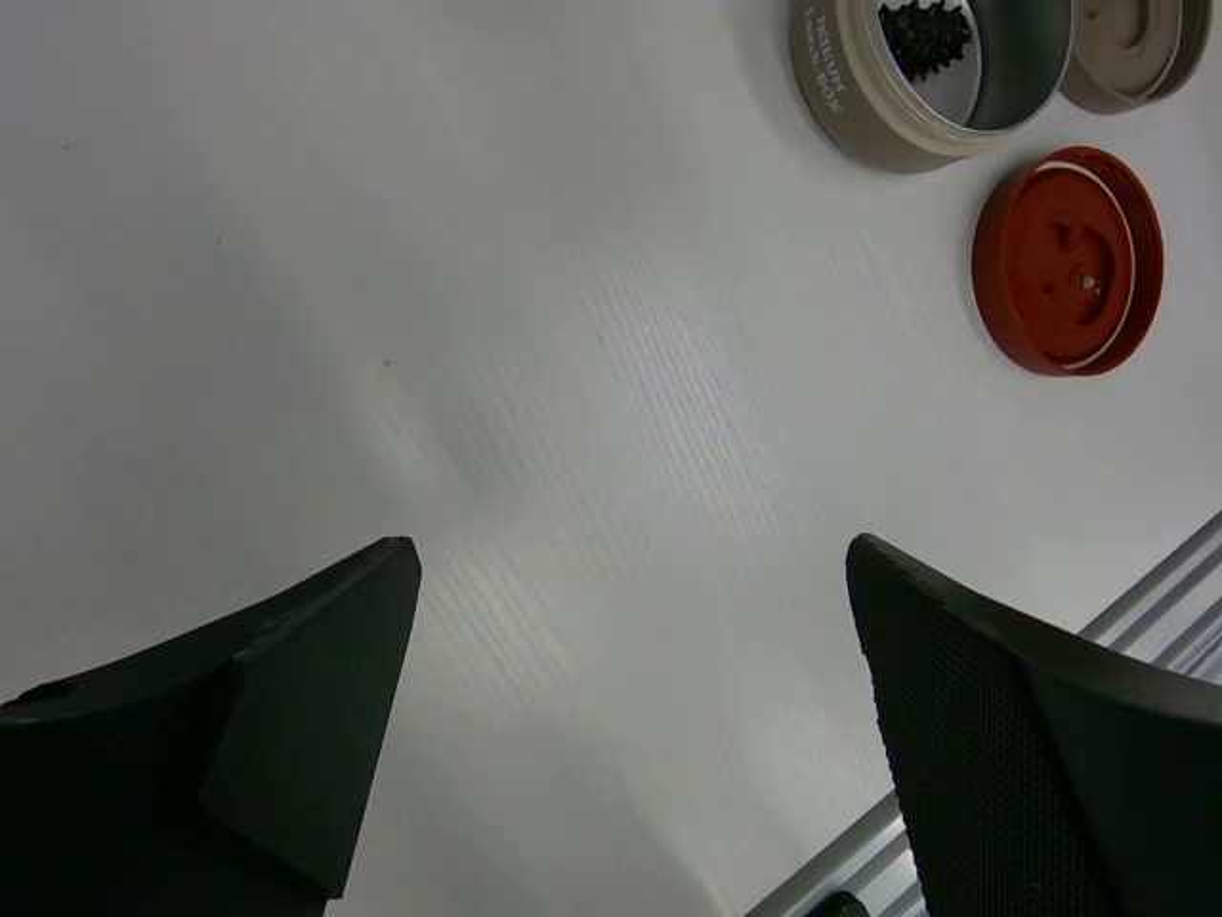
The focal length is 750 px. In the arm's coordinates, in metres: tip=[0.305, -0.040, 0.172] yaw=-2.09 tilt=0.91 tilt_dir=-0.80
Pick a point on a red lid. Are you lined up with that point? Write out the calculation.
Red lid: pixel (1066, 256)
Spot straight below the gripper: (497, 504)
Gap right in the image ≈ 0.302 m
Gap up in the image ≈ 0.124 m
Image right, in the arm's axes = (cos(yaw), sin(yaw)) = (cos(-2.09), sin(-2.09)) = (-0.496, -0.868)
Image up, in the arm's axes = (-sin(yaw), cos(yaw)) = (0.868, -0.496)
Move = gap right * image right + gap up * image up = 0.302 * (-0.496, -0.868) + 0.124 * (0.868, -0.496) = (-0.042, -0.324) m
Goal = tip + move = (0.305, -0.040) + (-0.042, -0.324) = (0.263, -0.364) m
Distance to move = sqrt((-0.042)^2 + (-0.324)^2) = 0.327 m
Lined up (within 0.02 m)? 0.327 >= 0.02, so no
